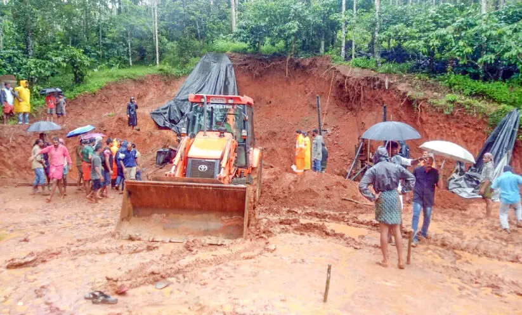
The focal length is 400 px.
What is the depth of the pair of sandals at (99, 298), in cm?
448.0
